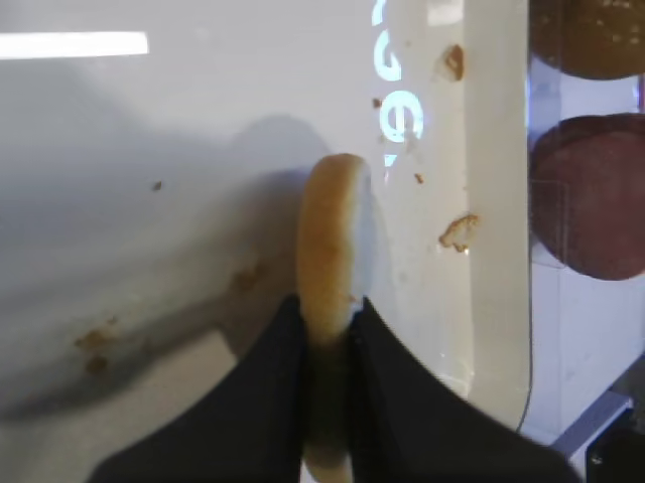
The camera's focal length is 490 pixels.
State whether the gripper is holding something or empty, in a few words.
Holding something

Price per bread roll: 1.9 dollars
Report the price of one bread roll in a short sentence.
One bread roll costs 1.9 dollars.

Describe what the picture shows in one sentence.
Dark gripper fingers hold a thin, golden-brown item over a pale, shiny tray dotted with brown crumbs, with round brown and reddish items off to the right.

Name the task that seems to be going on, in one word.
Grasping

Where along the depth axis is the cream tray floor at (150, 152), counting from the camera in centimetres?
around 13.0cm

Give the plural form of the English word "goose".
Geese

